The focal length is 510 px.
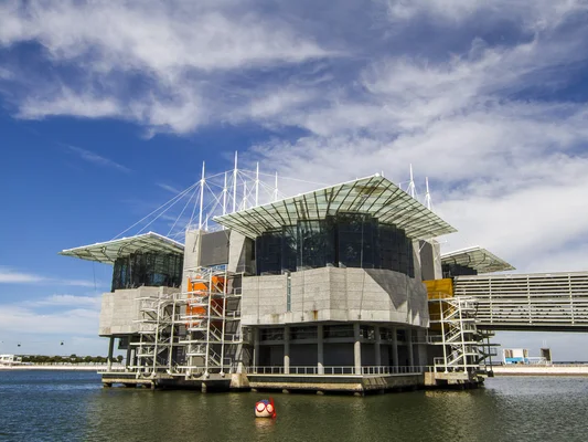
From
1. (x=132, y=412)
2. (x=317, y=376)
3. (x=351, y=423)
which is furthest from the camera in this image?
(x=317, y=376)

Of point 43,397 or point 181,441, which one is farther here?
point 43,397

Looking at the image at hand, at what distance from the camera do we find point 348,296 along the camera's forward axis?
7104 centimetres

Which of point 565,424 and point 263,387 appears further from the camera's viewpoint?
point 263,387

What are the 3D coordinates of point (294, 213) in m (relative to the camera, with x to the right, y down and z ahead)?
(0.02, -1.06, 76.70)

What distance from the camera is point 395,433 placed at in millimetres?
37439

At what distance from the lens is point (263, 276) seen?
3078 inches

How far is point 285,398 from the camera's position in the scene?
63.7 metres

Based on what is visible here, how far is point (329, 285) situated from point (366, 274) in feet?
19.8

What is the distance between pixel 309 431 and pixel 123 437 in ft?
45.1

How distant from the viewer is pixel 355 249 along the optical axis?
246ft

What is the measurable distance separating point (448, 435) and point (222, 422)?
1872 cm

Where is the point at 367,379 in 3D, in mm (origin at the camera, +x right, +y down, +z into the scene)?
(9452, 20233, 64497)

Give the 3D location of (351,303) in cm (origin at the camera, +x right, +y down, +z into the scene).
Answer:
(806, 1154, 7084)

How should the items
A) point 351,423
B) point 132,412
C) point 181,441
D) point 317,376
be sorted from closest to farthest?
1. point 181,441
2. point 351,423
3. point 132,412
4. point 317,376

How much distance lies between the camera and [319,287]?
71.6 m

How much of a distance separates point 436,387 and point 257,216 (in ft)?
126

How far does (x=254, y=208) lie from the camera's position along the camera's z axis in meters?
75.3

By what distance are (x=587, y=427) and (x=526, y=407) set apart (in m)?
14.1

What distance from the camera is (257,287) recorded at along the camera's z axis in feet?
255

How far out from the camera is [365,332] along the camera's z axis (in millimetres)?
77281

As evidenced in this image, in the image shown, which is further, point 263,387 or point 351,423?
point 263,387

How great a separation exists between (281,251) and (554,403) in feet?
137
